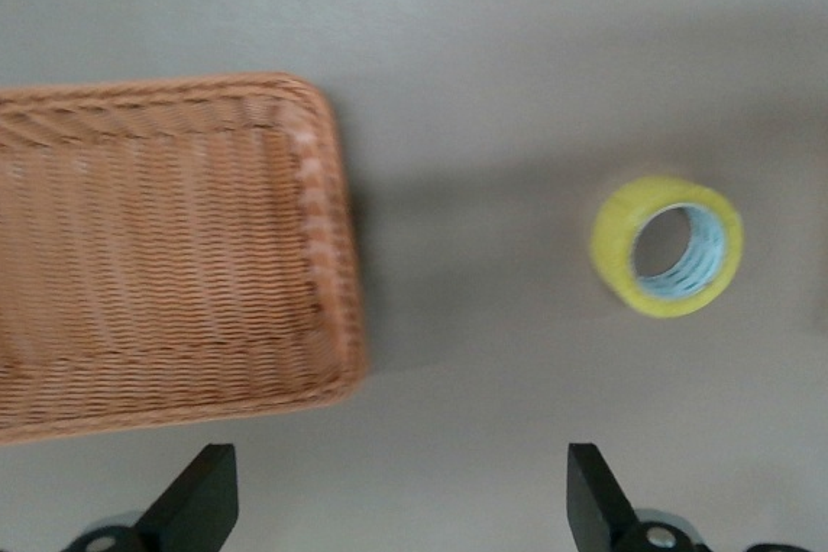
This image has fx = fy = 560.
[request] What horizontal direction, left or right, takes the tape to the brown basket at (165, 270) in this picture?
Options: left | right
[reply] left
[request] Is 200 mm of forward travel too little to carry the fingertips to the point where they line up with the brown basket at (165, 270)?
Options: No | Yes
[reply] Yes
